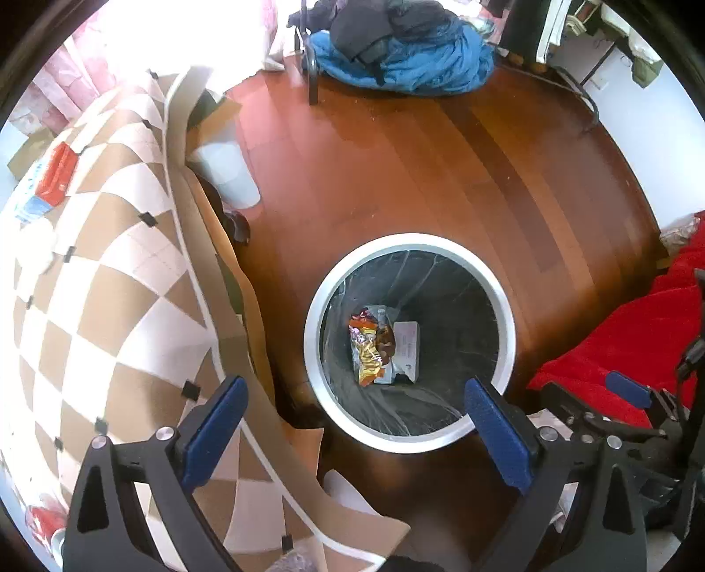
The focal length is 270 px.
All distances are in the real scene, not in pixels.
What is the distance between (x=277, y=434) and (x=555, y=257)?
781mm

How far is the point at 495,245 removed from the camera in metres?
0.588

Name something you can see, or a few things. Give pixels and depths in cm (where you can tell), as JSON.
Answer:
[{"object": "round white-rimmed trash bin", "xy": [408, 242], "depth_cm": 29.3}, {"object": "red blanket", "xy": [630, 335]}, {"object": "small white bin", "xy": [231, 176], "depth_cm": 43.7}, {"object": "white box", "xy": [406, 348], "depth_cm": 47.0}, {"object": "red packet", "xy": [54, 174]}, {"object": "checked brown-and-white cloth", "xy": [87, 286]}]

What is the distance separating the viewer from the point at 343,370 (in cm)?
37.8

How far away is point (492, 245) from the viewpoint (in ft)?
1.927

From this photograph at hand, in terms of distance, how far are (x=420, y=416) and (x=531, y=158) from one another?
848 millimetres

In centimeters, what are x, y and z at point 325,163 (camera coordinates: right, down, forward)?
(-6.9, -32.5, 59.4)

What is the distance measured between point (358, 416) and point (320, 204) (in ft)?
1.499

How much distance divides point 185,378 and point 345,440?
1.514ft

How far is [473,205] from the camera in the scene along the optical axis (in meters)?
0.601

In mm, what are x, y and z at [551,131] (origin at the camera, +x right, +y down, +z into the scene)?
(772, -655, 693)

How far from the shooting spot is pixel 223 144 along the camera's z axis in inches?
14.55

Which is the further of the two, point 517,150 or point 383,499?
point 517,150

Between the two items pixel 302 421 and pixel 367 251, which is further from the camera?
pixel 302 421

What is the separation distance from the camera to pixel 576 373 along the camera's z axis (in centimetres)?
35.6

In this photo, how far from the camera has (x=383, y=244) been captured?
28.9 centimetres

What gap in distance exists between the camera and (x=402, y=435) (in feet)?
0.870

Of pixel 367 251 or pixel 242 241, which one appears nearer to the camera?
pixel 367 251
